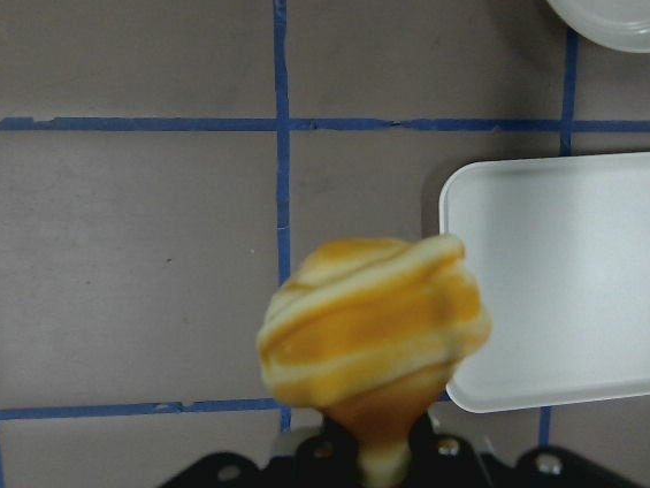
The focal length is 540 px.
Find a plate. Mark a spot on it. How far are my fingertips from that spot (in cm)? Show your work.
Where the fingertips would meet: at (369, 404), depth ≈ 16.0 cm
Plate: at (579, 241), depth ≈ 46.3 cm
Forward = object depth - fingertip depth = 46.3 - 16.0 = 30.3 cm
Right of the fingertips ≈ 20.4 cm
Down from the fingertips ≈ -3.2 cm
Straight-line distance = √(forward² + right² + down²) = √(30.3² + 20.4² + (-3.2)²) = 36.7 cm
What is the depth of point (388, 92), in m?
0.430
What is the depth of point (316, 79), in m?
0.423
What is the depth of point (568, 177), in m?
0.453
